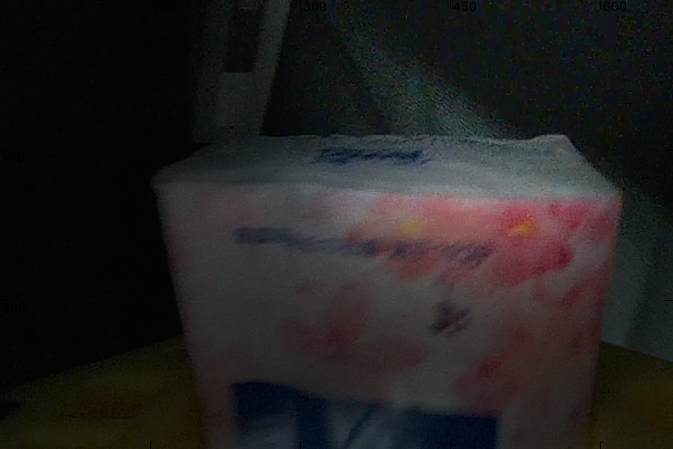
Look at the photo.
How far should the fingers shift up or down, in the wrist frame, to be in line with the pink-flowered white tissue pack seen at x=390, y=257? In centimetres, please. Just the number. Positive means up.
3.7

